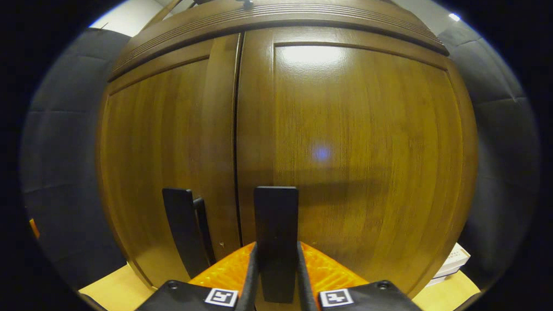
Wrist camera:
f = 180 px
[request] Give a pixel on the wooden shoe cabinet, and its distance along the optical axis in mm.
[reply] (354, 133), 129 millimetres
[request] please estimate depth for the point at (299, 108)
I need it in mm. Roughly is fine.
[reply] About 135 millimetres.
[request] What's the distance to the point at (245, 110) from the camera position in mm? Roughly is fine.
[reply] About 139 millimetres.
